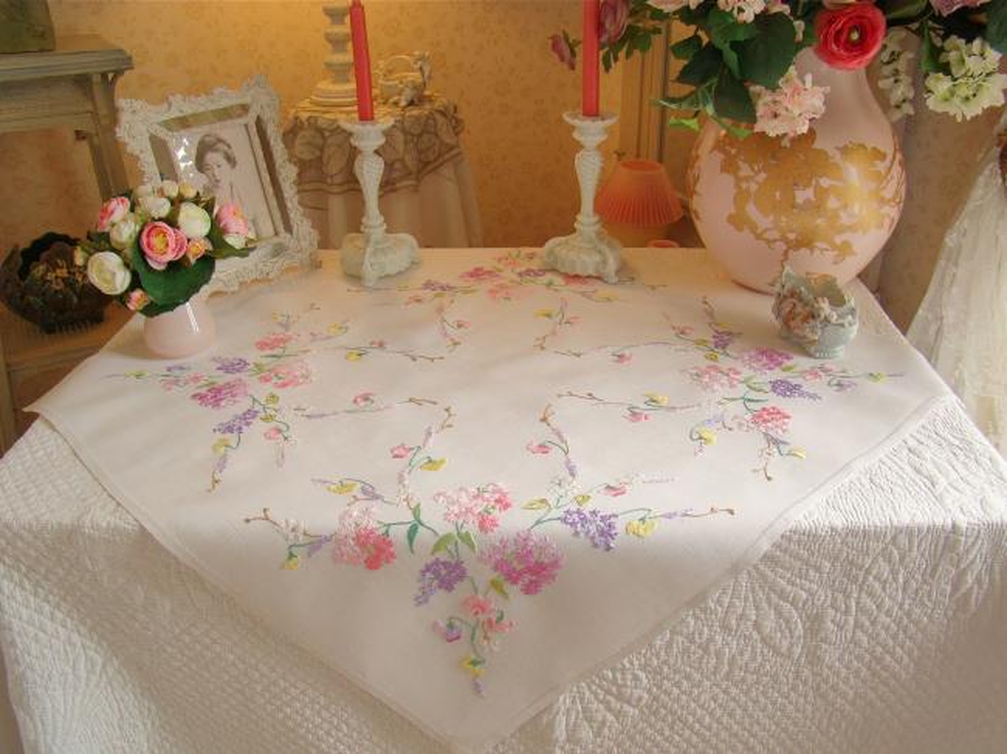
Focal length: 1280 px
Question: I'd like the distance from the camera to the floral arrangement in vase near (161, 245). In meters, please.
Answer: roughly 1.613 m

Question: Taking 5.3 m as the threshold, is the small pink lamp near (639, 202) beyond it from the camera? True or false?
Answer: false

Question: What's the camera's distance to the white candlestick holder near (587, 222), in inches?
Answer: roughly 75.5 in

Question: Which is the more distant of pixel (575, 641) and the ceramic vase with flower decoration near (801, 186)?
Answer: the ceramic vase with flower decoration near (801, 186)

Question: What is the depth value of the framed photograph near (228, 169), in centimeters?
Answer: roughly 182.9 cm

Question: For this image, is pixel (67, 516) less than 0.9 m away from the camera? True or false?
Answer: false

